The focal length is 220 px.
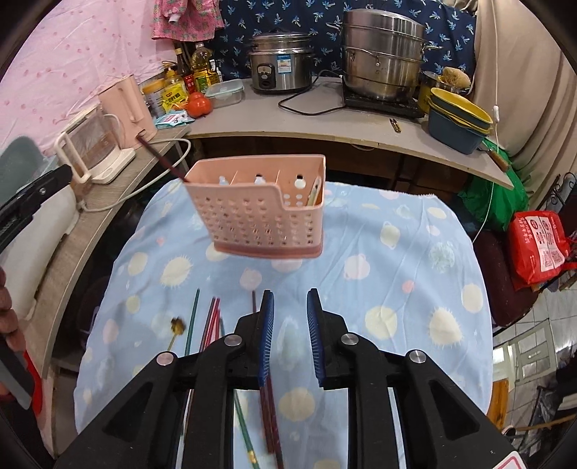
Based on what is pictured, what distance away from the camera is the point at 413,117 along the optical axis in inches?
22.82

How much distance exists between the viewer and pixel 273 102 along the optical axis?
67.8 cm

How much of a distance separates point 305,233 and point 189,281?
8.12 inches

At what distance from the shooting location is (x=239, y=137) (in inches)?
28.22

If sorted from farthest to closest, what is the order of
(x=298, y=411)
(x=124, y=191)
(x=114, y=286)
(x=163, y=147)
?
(x=163, y=147) > (x=124, y=191) > (x=114, y=286) > (x=298, y=411)

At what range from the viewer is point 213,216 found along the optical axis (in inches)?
12.14

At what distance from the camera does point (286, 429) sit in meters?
0.210

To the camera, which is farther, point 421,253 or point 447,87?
point 447,87

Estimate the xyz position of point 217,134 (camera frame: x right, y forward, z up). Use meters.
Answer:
(-0.216, 0.583, 0.322)

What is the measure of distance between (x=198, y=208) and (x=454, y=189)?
2.751ft

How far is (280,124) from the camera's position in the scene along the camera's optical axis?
57.1cm

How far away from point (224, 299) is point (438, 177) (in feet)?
2.501

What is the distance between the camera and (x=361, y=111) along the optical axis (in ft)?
2.034

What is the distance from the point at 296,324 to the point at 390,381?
9.38 inches

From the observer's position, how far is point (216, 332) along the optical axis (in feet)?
0.949

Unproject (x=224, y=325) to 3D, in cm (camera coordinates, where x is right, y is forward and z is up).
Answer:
(-9.5, 29.8, -12.0)

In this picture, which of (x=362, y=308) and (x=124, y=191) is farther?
(x=124, y=191)
